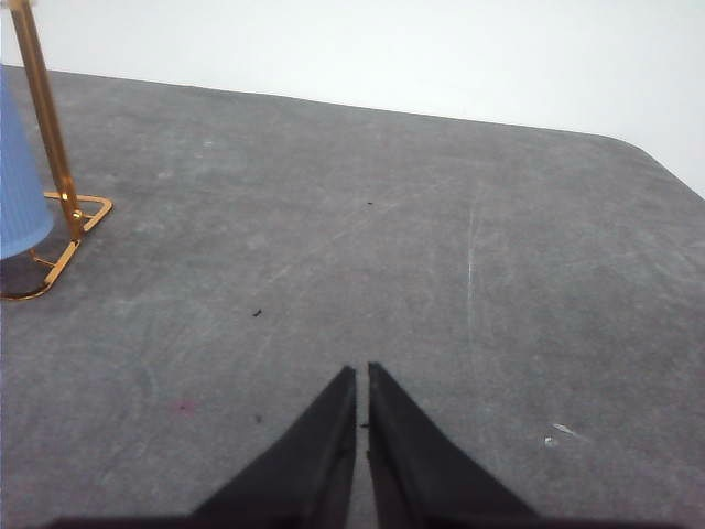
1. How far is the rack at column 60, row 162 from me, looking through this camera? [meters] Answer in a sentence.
Relative to the camera, the rack at column 60, row 162 sits at a depth of 0.313 m.
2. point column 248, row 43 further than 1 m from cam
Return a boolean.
false
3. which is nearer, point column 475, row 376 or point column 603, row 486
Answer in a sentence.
Of point column 475, row 376 and point column 603, row 486, the one in front from the camera's view is point column 603, row 486.
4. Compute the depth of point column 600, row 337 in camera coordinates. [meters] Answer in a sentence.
In this image, the depth of point column 600, row 337 is roughly 0.330 m.
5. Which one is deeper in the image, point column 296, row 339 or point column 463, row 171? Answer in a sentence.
Seen from the camera, of point column 463, row 171 and point column 296, row 339 the further one is point column 463, row 171.
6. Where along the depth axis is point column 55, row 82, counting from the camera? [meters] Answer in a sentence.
The estimated depth of point column 55, row 82 from the camera is 0.624 m.
